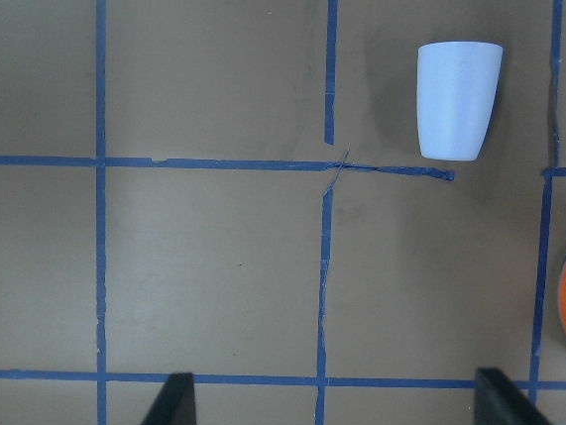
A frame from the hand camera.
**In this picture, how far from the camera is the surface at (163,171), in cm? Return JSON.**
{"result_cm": 49.7}

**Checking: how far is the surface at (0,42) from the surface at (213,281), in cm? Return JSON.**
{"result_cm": 33.9}

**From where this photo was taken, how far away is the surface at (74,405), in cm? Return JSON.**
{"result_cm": 51.9}

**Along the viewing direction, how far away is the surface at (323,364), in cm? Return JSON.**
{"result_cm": 50.7}

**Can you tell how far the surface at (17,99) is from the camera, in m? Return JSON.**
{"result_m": 0.497}

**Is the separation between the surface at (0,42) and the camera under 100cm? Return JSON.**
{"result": true}

